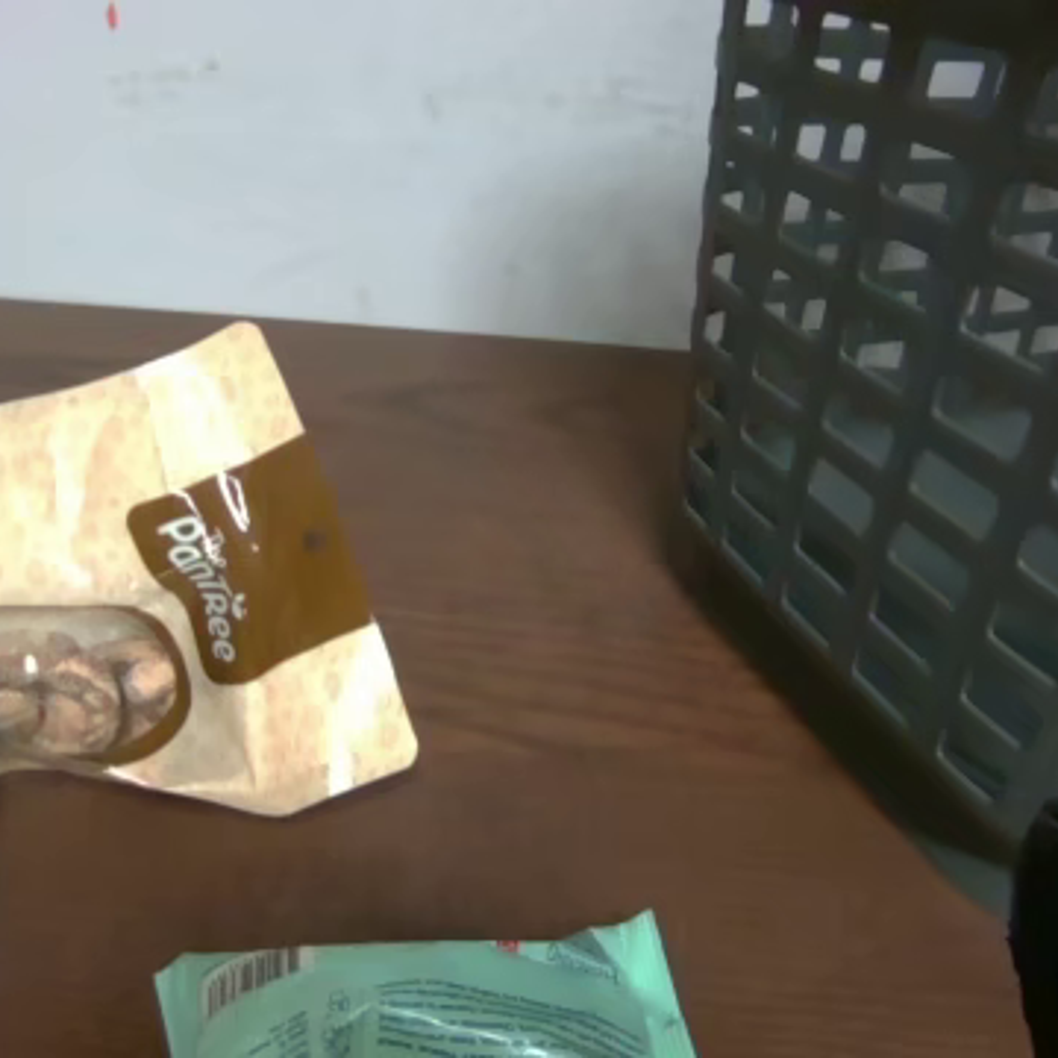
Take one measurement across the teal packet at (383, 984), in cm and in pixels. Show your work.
Real size ≈ 12.4 cm
Endpoints: (157, 984), (671, 984)
Size in the image = 671 - 157 = 514 px
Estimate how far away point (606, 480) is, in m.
0.463
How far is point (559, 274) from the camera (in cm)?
58.1
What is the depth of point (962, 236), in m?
0.222
